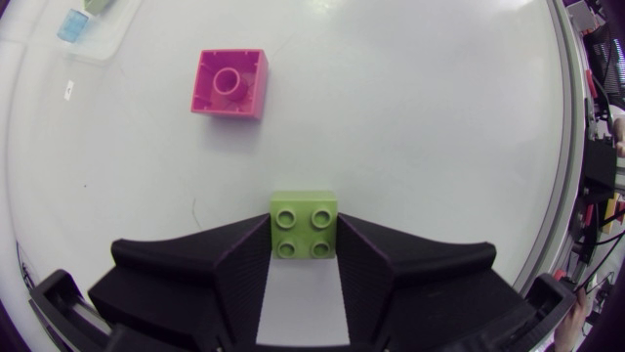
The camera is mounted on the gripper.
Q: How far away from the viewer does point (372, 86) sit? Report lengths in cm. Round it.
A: It's 11 cm away.
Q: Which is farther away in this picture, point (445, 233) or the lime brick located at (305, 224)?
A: It would be point (445, 233).
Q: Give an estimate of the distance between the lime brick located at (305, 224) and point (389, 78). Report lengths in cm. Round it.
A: 9 cm or so.
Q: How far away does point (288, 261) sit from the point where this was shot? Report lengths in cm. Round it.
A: It's roughly 12 cm from the lens.
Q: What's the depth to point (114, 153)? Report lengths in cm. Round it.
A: Close to 12 cm.
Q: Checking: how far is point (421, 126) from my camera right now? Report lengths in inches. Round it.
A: 5 in, roughly.
